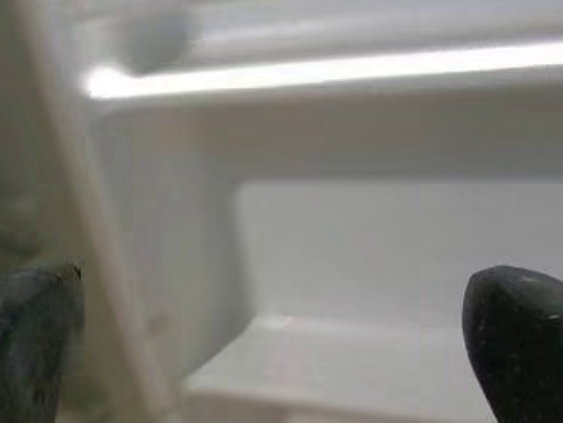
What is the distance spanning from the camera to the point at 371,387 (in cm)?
37.7

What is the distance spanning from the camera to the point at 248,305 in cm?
43.8

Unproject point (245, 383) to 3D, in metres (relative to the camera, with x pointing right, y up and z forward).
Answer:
(-0.024, -0.116, 0.398)

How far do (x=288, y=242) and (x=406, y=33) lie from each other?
0.557 ft

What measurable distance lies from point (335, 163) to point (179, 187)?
0.327 feet

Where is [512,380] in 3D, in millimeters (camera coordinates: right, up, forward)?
(33, -24, 87)

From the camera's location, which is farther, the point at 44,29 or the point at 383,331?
the point at 383,331

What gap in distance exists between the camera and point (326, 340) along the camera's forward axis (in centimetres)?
41.6

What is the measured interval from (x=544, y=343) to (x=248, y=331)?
1.191ft

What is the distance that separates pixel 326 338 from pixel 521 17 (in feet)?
0.777

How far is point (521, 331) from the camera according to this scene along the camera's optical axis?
0.085 meters

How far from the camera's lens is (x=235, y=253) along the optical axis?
1.393ft

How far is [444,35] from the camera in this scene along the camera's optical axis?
28.7cm

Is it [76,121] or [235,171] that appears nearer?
[76,121]

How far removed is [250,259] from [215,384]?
0.297ft

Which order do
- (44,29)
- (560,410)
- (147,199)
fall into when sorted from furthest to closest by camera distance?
(147,199)
(44,29)
(560,410)

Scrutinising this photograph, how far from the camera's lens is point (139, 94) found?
316 mm

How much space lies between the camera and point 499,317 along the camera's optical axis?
92 millimetres

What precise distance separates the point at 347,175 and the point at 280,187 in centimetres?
4.5

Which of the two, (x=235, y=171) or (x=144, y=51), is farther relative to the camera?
(x=235, y=171)

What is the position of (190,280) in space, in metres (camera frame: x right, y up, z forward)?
(-0.063, -0.048, 0.407)

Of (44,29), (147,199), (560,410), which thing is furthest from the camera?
(147,199)

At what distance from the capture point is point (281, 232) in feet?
1.348
